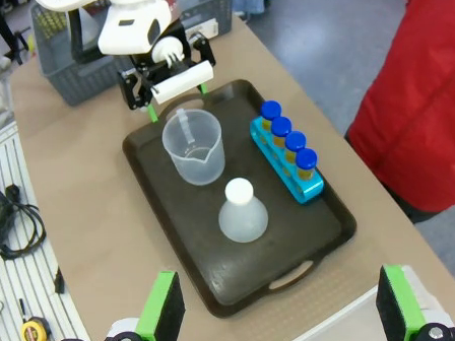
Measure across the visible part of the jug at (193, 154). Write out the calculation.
Real span ≈ 12.9 cm
Opposite edges: (193, 109), (193, 184)
Apparent span = 184 − 109 = 75 px
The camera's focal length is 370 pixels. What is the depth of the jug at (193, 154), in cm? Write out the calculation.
Depth = focal length × real span ÷ apparent span = 370 × 12.9 ÷ 75 = 63.6 cm
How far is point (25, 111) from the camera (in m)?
0.730
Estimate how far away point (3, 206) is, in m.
0.738
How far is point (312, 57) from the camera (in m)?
1.999
